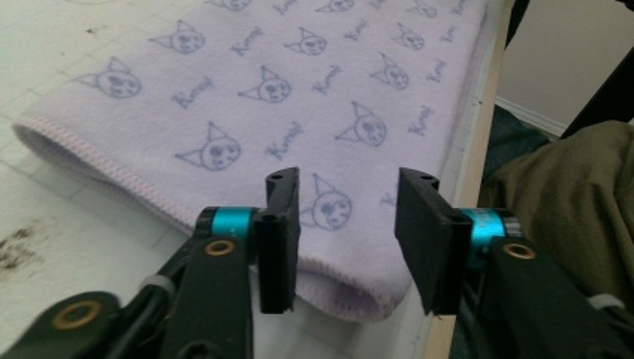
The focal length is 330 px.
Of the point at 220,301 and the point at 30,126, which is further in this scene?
the point at 30,126

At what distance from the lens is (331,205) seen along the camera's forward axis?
146 millimetres

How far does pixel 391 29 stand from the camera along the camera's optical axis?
0.867ft

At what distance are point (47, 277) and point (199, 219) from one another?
95 millimetres

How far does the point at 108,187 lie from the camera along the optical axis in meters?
0.153

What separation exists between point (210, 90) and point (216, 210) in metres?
0.114

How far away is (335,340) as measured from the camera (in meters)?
0.131

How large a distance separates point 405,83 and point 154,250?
187 mm

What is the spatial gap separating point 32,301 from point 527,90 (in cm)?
125.1

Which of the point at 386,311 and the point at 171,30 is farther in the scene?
the point at 171,30

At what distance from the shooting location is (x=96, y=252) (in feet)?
0.447

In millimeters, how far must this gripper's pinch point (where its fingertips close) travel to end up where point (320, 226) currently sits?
26

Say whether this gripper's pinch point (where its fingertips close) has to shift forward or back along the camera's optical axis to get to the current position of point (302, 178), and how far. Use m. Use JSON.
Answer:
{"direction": "forward", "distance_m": 0.043}

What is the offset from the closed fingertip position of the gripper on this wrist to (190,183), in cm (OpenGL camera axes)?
(-6.2, 0.6, -2.2)

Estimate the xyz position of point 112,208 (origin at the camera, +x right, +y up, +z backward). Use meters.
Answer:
(-0.094, -0.013, -0.148)

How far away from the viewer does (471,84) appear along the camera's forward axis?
24.6 cm

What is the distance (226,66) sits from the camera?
0.191 m

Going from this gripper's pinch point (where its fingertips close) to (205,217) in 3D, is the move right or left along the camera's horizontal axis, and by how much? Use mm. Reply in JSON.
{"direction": "left", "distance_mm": 38}

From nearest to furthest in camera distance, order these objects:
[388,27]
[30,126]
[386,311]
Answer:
[386,311] < [30,126] < [388,27]

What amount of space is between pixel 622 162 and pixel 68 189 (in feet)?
1.191

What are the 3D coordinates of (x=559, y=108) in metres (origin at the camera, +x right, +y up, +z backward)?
(0.774, 0.227, -1.027)

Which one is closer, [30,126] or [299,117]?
[30,126]

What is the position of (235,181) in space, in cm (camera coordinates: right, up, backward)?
(-3.7, -0.1, -14.7)

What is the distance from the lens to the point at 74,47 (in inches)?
8.04

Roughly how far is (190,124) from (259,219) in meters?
0.107

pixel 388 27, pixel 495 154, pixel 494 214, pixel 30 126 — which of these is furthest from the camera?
pixel 495 154

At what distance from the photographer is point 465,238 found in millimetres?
72
